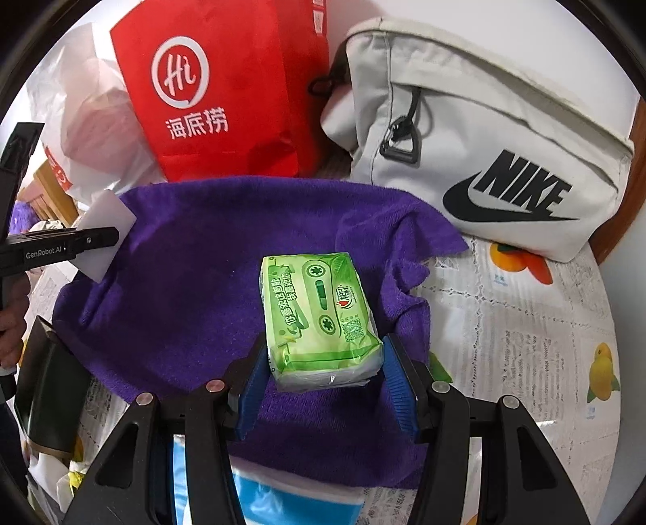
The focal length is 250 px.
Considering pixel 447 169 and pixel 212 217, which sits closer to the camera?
pixel 447 169

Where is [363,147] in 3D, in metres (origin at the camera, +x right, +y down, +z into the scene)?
(0.032, -0.116, 0.203)

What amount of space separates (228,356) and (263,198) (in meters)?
0.144

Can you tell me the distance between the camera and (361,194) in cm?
19.9

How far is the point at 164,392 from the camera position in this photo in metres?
0.138

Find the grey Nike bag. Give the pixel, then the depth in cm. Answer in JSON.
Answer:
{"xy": [504, 162], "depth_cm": 13.9}

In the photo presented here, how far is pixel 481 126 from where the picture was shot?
13.2 centimetres

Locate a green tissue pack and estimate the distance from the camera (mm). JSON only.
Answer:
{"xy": [319, 318], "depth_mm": 114}

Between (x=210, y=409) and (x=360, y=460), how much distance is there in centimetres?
9.7

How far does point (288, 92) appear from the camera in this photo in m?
0.167

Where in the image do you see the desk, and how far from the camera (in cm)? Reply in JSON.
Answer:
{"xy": [525, 343], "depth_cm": 15.0}

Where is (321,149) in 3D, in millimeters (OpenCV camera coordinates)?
(-8, -142, 257)

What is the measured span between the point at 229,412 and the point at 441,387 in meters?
0.071

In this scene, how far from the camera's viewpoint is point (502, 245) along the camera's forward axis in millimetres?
206

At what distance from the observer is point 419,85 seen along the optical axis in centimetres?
13.4

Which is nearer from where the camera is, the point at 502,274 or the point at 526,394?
the point at 526,394

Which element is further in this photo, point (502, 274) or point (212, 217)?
point (212, 217)

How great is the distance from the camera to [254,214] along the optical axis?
0.748 ft

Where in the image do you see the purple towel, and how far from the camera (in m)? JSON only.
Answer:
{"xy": [226, 258], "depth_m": 0.205}

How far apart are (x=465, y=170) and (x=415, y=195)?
0.161 feet

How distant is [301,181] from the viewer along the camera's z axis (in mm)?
209
